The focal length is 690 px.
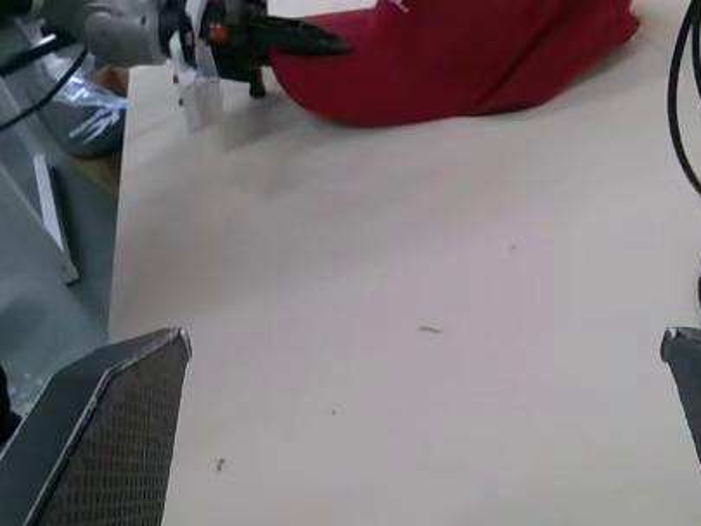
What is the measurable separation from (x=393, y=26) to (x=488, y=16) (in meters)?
0.062

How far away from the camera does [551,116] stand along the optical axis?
456 millimetres

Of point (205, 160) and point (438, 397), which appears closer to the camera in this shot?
point (438, 397)

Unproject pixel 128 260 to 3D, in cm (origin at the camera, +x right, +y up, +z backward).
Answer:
(-14.2, 0.2, -43.6)

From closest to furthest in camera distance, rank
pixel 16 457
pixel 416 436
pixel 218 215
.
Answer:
pixel 16 457 → pixel 416 436 → pixel 218 215

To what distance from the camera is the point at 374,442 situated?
0.296 m

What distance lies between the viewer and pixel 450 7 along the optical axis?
45.2 cm

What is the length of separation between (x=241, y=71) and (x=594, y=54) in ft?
0.815

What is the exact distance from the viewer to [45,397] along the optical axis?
0.237 ft

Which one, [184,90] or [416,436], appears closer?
[416,436]

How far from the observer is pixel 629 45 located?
1.639 ft

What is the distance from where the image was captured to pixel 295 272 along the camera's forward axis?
39.2 cm

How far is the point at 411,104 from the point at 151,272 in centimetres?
20.8

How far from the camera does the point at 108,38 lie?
479 millimetres

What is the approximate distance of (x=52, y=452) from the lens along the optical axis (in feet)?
0.207

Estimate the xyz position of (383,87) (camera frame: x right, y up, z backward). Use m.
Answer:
(0.023, 0.120, -0.479)

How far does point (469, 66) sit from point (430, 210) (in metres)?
0.116

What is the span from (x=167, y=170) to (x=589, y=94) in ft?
0.981

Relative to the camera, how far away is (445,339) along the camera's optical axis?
329 millimetres

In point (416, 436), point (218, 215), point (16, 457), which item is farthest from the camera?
point (218, 215)

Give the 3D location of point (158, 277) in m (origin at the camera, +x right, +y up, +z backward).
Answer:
(-0.118, -0.009, -0.417)

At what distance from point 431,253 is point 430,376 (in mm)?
86
